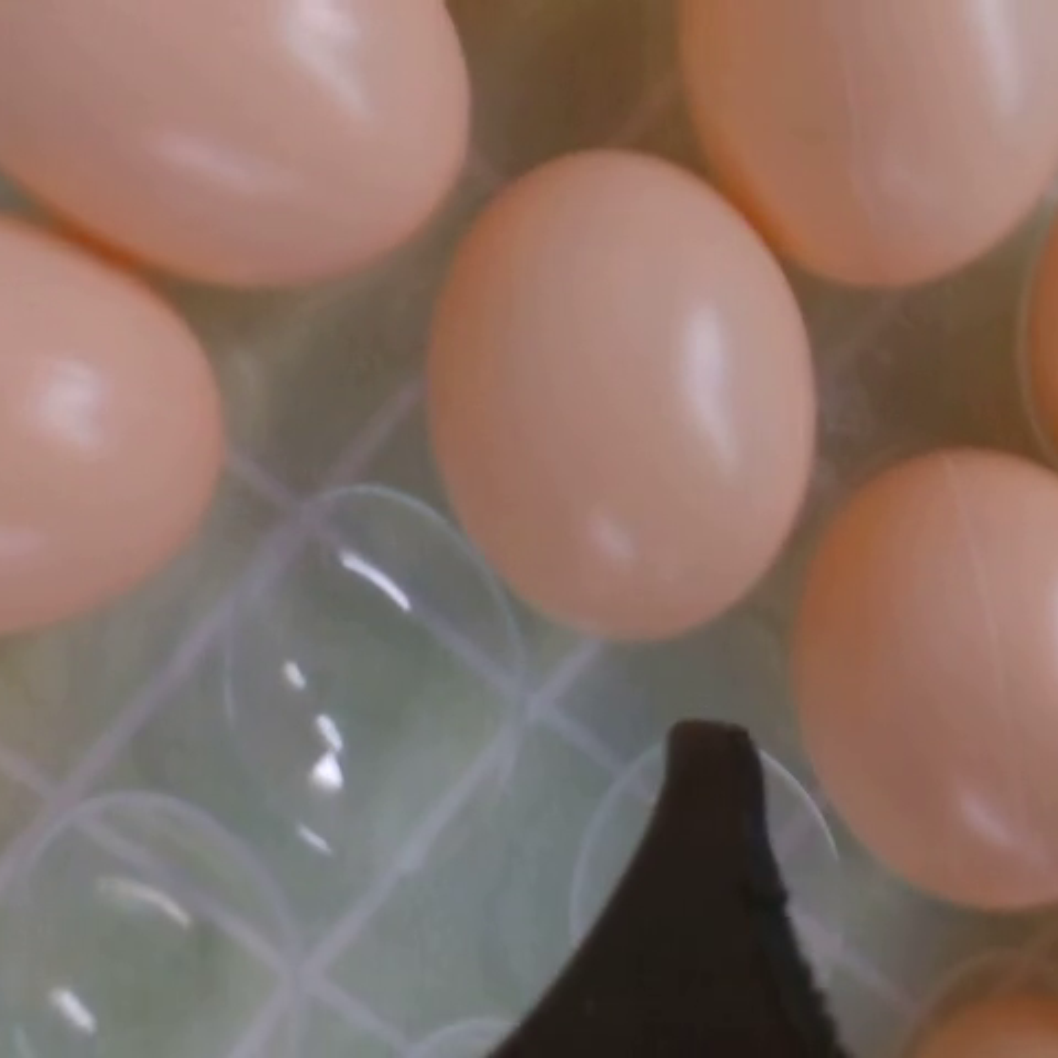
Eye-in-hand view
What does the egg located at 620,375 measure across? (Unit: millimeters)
Best guess: 45 mm.

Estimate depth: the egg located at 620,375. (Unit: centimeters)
14.3 cm, roughly.

